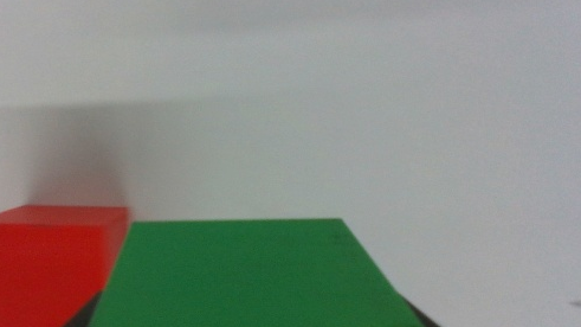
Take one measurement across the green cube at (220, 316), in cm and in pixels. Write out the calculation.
Physical size ~ 5.7 cm
Edges: (94, 316), (414, 316)
Size in pixels = 414 - 94 = 320 px
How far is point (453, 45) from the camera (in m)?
0.240
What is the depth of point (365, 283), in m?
0.107
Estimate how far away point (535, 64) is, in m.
0.239
